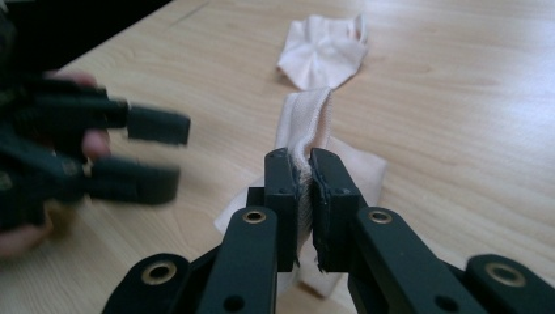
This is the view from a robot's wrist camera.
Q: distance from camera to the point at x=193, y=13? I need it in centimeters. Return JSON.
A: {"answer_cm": 42.2}
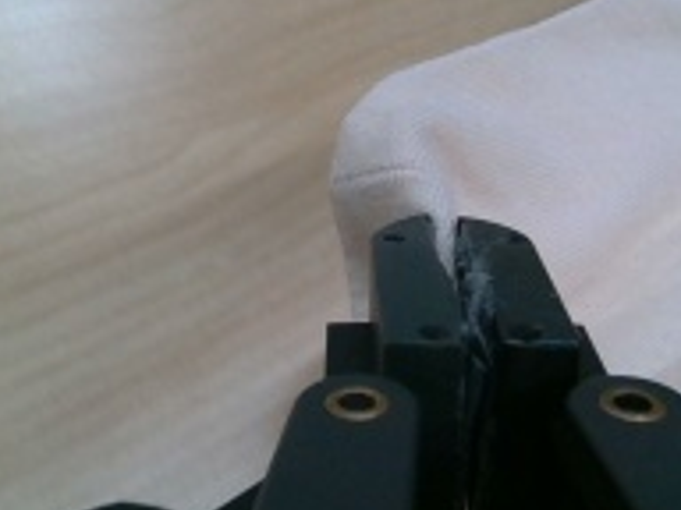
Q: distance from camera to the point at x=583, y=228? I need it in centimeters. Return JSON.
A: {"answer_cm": 12.3}
